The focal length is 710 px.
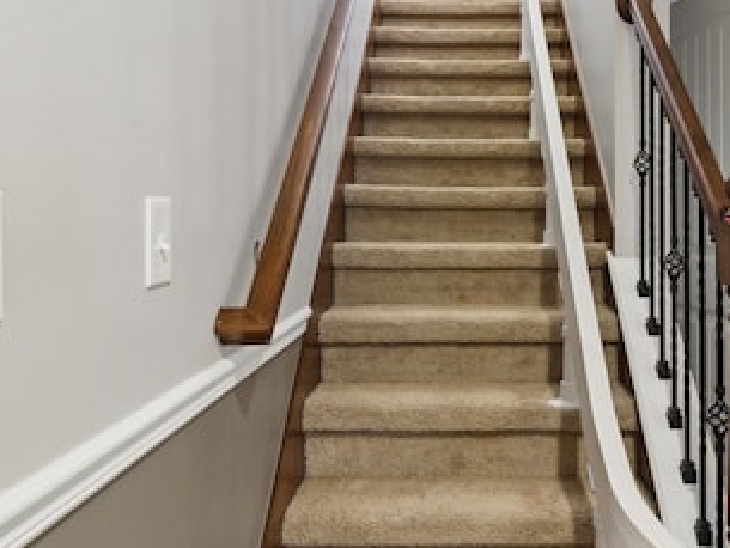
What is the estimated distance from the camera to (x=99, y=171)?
2.98 feet

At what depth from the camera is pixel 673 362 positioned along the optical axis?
173 cm

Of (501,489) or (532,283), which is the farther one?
(532,283)

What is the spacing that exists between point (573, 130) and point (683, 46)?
578mm

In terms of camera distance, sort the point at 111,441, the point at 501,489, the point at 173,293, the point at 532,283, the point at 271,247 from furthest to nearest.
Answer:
the point at 532,283
the point at 501,489
the point at 271,247
the point at 173,293
the point at 111,441

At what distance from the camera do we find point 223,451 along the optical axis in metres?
1.41

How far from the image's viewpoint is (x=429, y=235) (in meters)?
2.61

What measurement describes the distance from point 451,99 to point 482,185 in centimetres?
45

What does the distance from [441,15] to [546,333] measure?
7.12 ft

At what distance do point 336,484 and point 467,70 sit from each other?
196 centimetres

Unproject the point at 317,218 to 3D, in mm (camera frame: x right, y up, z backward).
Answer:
(-139, 180, -2251)

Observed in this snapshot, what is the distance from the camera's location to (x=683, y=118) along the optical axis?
1.54 metres

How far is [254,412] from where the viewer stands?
160cm

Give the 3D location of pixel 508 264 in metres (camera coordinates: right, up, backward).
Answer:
(0.49, 0.04, -2.34)

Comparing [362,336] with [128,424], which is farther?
[362,336]

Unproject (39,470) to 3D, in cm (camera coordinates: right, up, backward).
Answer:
(-33, -20, -81)

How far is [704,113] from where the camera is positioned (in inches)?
100

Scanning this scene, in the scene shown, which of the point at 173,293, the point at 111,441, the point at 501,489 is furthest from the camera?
the point at 501,489

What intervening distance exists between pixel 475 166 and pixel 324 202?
716 mm

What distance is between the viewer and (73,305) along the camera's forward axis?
34.1 inches

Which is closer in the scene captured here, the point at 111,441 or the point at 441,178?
the point at 111,441

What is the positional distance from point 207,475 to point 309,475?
2.30ft

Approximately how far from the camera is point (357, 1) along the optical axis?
119 inches
